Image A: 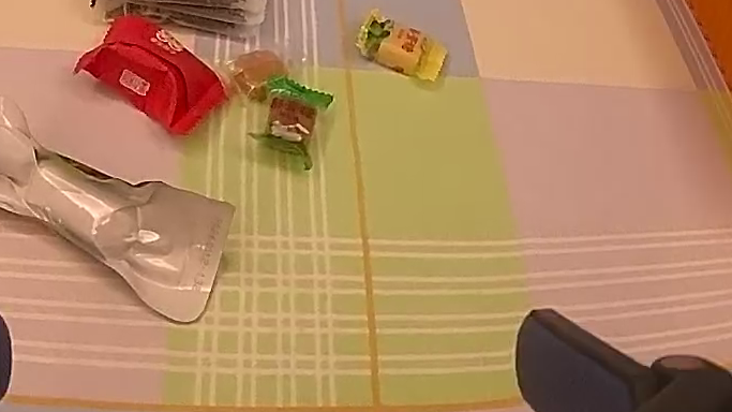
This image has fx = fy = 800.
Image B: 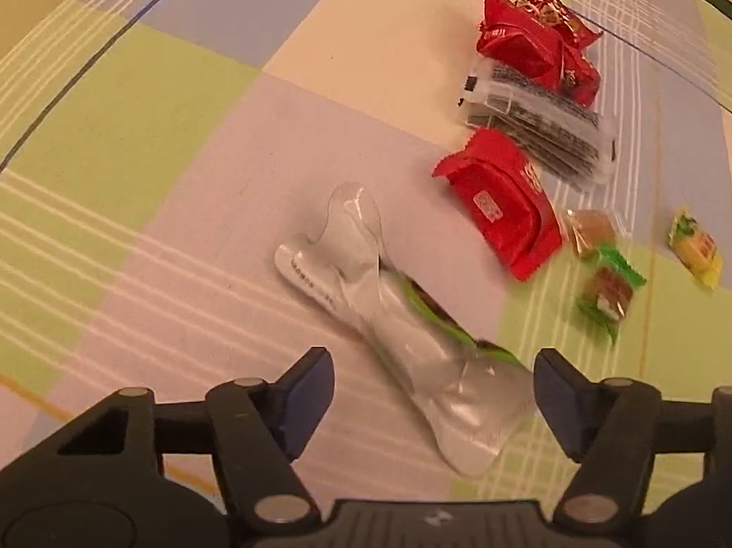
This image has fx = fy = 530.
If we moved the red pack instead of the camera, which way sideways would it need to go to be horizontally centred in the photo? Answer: left
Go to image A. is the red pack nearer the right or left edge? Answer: left
